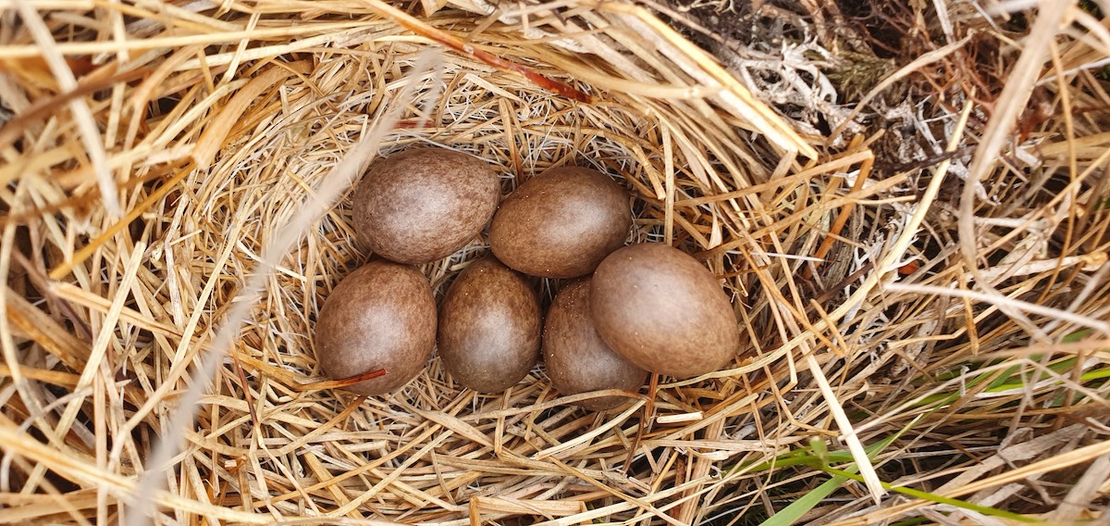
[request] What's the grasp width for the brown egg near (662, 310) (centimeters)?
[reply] 1.5
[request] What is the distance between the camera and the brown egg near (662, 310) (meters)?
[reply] 0.104
